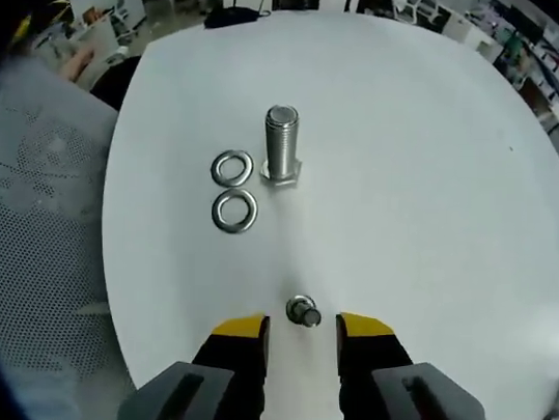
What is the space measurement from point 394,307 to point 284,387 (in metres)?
0.100

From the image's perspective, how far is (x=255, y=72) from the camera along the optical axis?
235 millimetres

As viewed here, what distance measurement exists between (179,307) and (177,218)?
70 mm

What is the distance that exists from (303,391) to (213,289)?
0.324 feet

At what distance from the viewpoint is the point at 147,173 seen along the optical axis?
18.1cm

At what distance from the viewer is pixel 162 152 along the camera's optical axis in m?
0.189

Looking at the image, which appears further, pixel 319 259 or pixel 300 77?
pixel 300 77

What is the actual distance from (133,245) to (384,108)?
29.0cm

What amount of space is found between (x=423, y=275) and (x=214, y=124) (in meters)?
0.233

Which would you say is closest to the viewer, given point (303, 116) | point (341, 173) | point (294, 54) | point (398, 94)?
point (341, 173)

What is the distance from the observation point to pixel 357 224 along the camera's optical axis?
161 millimetres

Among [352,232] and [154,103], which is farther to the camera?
[154,103]

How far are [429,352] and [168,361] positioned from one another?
0.207 m

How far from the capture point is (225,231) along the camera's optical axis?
0.159 metres

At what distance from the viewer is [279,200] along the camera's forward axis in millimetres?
168

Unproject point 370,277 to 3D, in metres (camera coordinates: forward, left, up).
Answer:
(0.145, -0.066, -0.049)

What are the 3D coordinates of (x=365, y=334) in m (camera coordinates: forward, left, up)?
(0.077, -0.036, -0.053)

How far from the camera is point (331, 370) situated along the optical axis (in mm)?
120

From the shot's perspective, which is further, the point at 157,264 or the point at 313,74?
the point at 313,74

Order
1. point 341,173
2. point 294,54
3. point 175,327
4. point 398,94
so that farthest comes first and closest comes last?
point 294,54
point 398,94
point 341,173
point 175,327

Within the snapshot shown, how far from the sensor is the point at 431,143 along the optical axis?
0.196 meters

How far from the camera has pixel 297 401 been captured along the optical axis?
0.364 feet

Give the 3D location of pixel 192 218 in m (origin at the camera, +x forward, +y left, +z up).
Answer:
(0.163, 0.069, -0.006)
